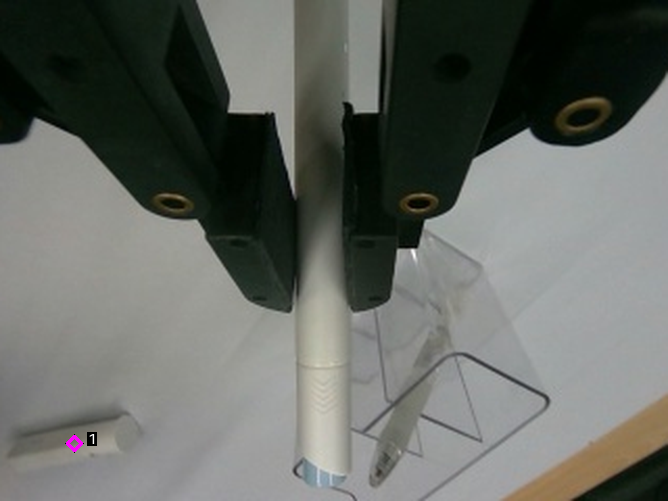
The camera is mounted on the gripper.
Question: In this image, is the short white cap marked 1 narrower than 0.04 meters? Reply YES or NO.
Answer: YES

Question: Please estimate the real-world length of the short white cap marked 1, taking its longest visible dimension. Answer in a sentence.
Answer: Along its longest axis, the short white cap marked 1 measures 0.095 meters.

